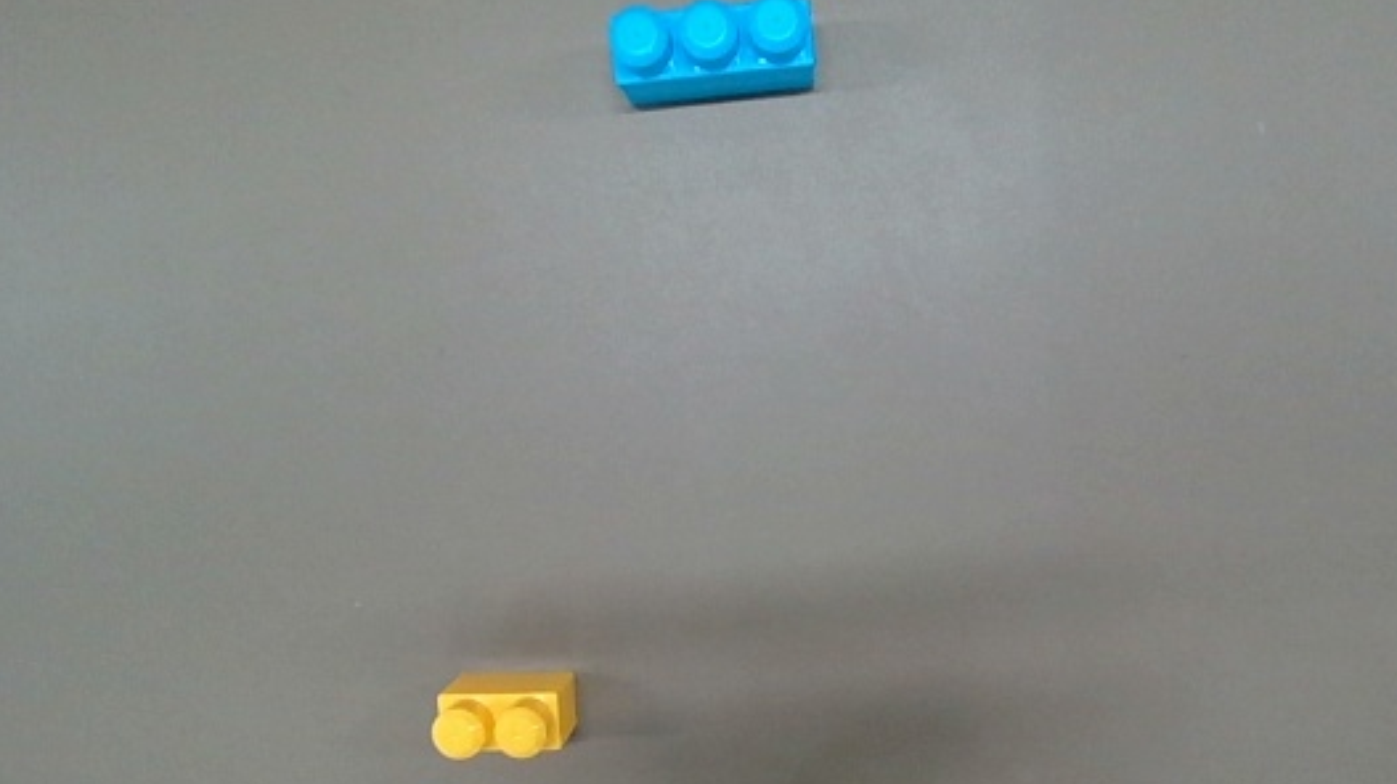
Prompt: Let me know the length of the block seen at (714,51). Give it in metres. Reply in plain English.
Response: 0.091m.

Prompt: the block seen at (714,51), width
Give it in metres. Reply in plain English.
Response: Roughly 0.050m.

